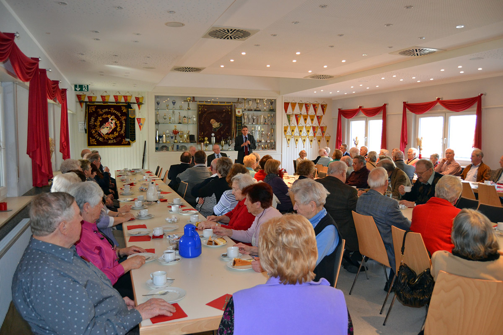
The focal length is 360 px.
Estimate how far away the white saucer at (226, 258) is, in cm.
261.1
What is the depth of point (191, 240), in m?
2.65
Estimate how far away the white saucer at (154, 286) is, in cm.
216.2
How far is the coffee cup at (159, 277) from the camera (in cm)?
214.5
